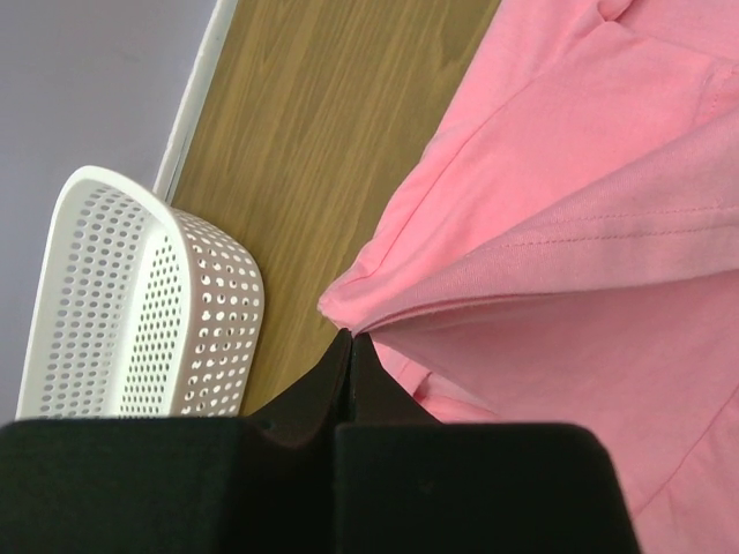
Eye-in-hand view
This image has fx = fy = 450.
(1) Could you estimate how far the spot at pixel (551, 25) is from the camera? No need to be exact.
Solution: approx. 23 centimeters
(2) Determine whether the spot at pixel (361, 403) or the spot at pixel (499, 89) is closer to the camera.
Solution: the spot at pixel (361, 403)
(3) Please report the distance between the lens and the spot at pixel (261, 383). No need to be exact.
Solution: approx. 36 centimeters
